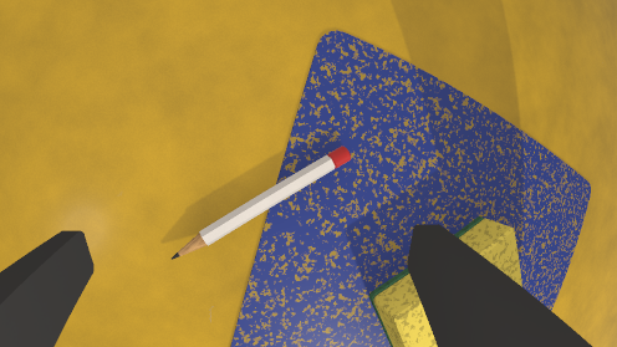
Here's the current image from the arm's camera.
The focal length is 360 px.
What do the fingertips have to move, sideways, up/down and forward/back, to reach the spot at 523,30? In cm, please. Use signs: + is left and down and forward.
[-21.7, -9.6, 18.5]
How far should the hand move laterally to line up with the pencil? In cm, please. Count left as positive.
-0.4
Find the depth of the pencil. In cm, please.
19.7
